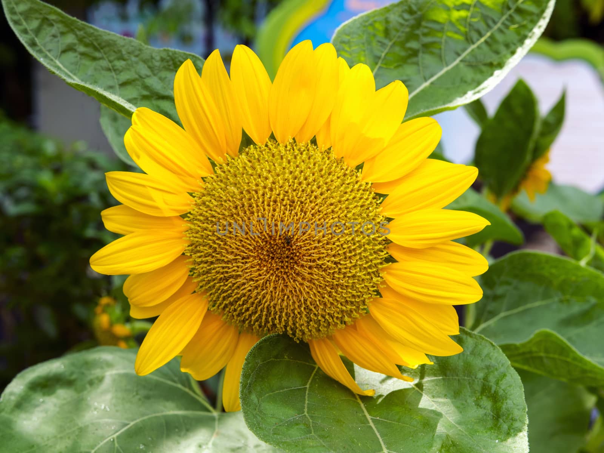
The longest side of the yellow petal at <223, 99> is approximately 4 cm.
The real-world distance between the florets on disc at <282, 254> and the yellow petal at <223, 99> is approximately 7 cm.
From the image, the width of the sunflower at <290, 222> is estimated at 15 cm.
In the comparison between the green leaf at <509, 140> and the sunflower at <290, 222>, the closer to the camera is the sunflower.
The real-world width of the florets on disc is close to 8 cm.
